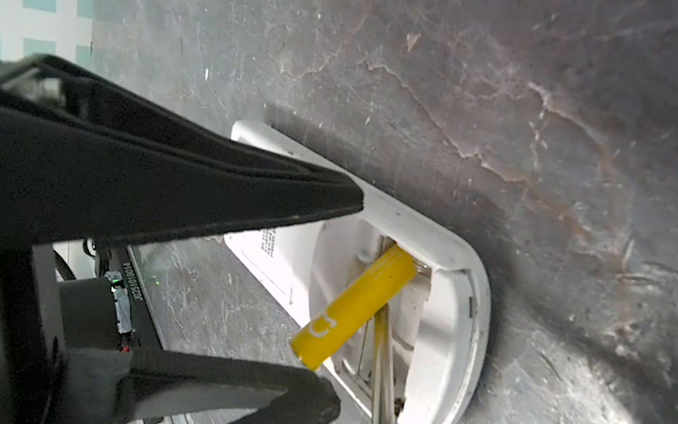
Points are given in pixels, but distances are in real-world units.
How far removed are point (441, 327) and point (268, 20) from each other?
0.157 m

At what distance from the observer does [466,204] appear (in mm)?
137

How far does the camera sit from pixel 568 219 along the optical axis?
111 millimetres

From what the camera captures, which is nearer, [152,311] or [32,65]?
[32,65]

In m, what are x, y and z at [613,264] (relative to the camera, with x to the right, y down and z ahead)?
(0.058, 0.010, 0.103)

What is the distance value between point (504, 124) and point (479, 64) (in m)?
0.017

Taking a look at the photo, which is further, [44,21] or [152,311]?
[44,21]

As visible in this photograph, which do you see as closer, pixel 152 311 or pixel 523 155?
pixel 523 155

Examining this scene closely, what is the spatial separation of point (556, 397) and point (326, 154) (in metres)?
0.114

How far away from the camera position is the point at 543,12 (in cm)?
11.5

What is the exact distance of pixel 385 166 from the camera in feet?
0.541

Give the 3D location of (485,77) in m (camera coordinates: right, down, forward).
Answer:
(0.038, -0.032, 0.130)

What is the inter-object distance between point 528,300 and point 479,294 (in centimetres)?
1.2

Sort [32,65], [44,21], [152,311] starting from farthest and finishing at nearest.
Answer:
[44,21], [152,311], [32,65]

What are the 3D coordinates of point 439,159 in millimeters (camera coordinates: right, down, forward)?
(29, -14, 144)

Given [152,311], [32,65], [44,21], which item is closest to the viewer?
[32,65]

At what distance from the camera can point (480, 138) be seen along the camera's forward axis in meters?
0.132

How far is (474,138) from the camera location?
0.438 ft

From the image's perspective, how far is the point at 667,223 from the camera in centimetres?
9.4

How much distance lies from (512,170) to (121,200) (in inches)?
3.42

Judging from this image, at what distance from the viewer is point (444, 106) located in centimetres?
14.2

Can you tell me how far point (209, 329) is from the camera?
0.310 m
